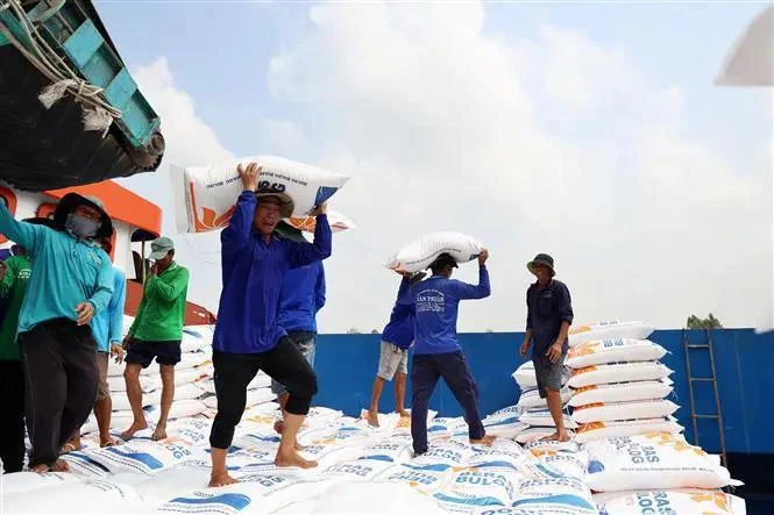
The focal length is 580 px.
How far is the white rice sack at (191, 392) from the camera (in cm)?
482.8
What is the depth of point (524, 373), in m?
4.979
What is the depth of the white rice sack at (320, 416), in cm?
514.5
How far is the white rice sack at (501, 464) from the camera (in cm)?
305.1
